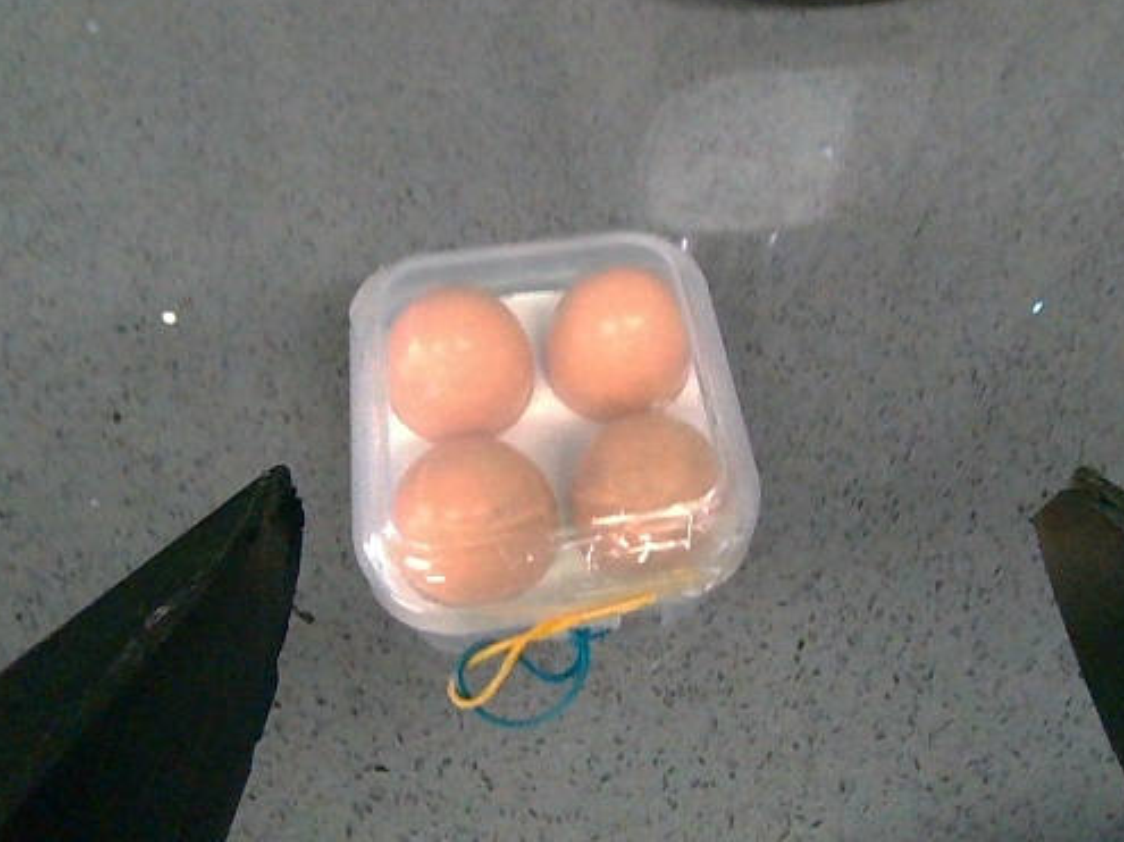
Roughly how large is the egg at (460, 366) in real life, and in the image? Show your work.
Actual size ≈ 4.0 cm
Opposite edges: (460, 289), (460, 434)
Size in pixels = 434 - 289 = 145 px
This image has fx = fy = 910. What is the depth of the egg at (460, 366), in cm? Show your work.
Depth = focal length * actual size / size in pixels = 910 * 4.0 / 145 = 25.1 cm
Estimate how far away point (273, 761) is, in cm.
23.3
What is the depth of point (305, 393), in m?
0.293
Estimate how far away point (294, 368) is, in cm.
29.8
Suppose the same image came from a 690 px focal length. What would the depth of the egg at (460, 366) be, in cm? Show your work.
Depth = focal length * actual size / size in pixels = 690 * 4.0 / 145 = 19.0 cm
